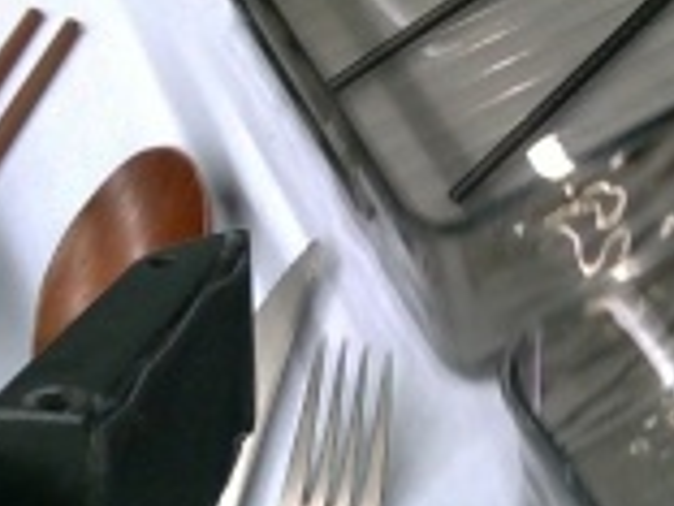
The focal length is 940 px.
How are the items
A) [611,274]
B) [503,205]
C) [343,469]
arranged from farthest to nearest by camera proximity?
1. [343,469]
2. [611,274]
3. [503,205]

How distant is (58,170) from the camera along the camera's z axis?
0.286m

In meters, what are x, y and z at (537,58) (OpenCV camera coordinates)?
(0.060, -0.057, 0.270)

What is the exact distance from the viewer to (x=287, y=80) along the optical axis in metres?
0.243

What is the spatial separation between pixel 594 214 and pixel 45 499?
0.130 meters

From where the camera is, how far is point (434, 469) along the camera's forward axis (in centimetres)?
21.9

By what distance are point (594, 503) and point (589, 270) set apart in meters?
0.069

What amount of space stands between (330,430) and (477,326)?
4.9 centimetres

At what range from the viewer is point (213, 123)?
0.283 meters

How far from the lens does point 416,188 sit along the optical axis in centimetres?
25.8

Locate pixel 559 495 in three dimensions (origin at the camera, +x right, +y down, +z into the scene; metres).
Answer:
(0.035, 0.038, 0.146)

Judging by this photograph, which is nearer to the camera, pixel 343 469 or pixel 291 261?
pixel 343 469

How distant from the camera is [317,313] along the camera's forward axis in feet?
0.796

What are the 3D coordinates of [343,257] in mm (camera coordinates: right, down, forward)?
(3, 1, 251)

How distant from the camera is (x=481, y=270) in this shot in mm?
173

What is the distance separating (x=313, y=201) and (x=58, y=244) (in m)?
0.067

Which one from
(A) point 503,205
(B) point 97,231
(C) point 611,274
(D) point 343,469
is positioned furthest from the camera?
(B) point 97,231

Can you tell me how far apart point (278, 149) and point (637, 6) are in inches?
4.52

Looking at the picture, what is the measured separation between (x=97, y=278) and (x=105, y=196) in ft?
0.078

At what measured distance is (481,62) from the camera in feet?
0.895

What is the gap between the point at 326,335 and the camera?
0.240 meters

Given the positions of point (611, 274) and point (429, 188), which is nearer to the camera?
point (611, 274)
